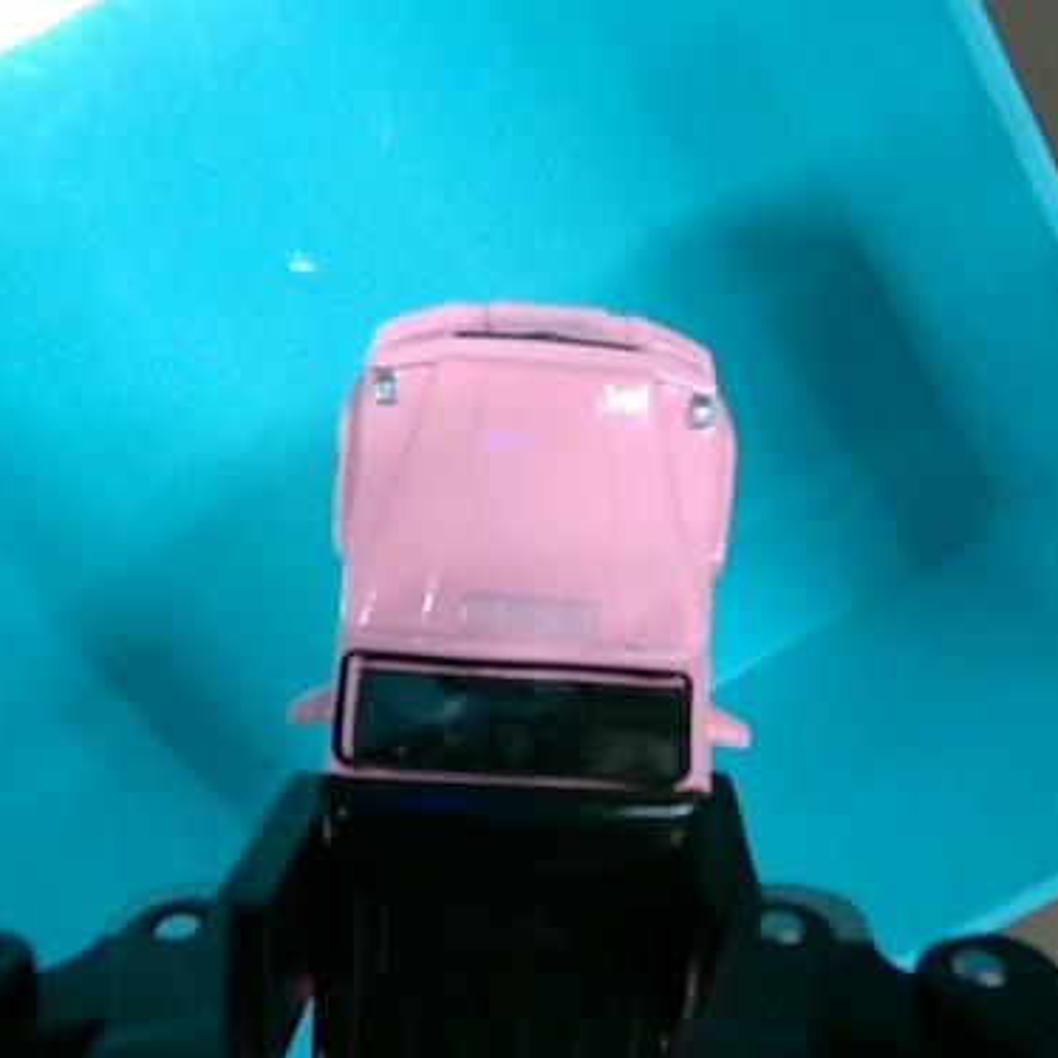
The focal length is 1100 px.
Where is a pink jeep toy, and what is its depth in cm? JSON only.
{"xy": [538, 456], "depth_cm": 14.2}
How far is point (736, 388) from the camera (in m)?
0.271
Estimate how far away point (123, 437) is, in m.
0.262
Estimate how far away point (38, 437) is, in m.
0.260
